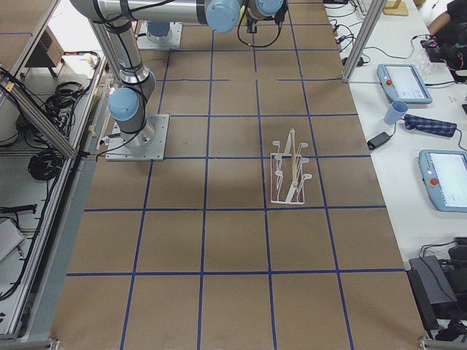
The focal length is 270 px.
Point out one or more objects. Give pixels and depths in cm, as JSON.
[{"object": "blue cup on desk", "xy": [398, 108], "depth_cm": 131.5}, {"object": "aluminium frame post", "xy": [369, 29], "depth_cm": 114.7}, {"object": "blue checkered pouch", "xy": [411, 122], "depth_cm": 133.0}, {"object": "black power adapter", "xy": [372, 144], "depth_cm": 127.9}, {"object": "white wire cup rack", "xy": [286, 167], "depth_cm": 114.6}]
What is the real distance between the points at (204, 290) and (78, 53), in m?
2.558
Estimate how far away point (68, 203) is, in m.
1.949
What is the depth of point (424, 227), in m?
1.095
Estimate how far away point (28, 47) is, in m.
1.542
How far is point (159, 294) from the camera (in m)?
0.912
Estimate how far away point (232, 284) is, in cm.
92.8
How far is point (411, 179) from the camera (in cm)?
121.0
